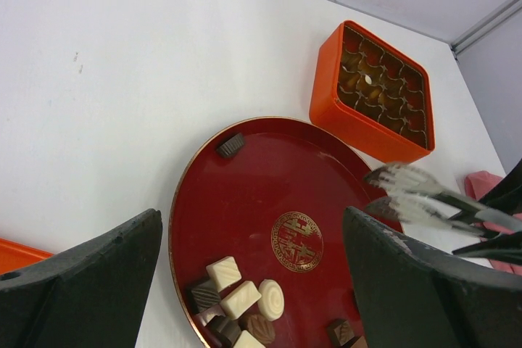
Operator: How much do the fingers need to go left or right to get in line with the round emblem? A rough figure will do.
Robot: Right 50 mm
Operator: Where along the depth axis is the chocolate at pixel <255, 322>, counting from the camera? A rough figure will do.
Robot: 286 mm
Operator: Relative to the gripper, how far over to the left or right is the red plate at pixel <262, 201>? A rough figure will do.
Robot: Right 11 mm
Operator: If we only count the gripper's forward direction, how far is the round emblem from the fingertips? A rough figure will do.
Robot: 98 mm
Operator: Tell me how much farther the gripper must advance to line up with the red plate. A rough figure will do.
Robot: 124 mm
